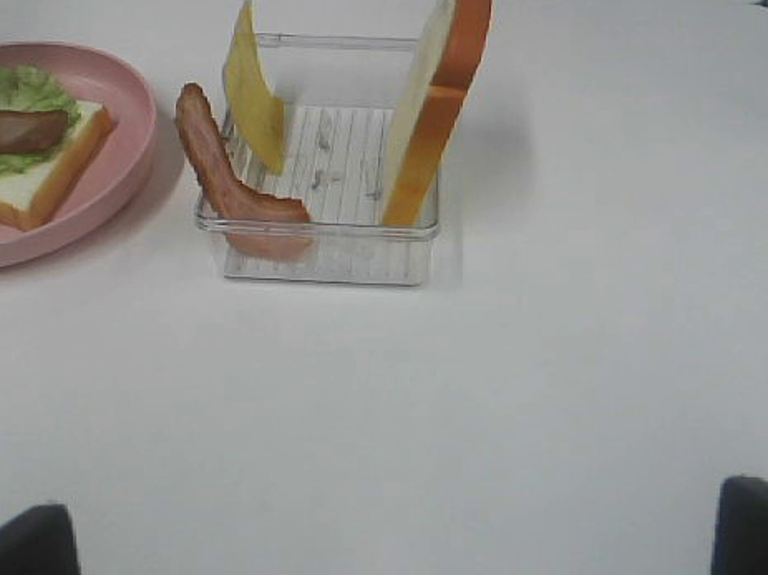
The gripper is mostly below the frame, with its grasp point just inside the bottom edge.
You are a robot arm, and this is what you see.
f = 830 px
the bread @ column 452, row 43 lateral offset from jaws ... 4.2 cm to the right
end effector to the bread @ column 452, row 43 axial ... 33.8 cm
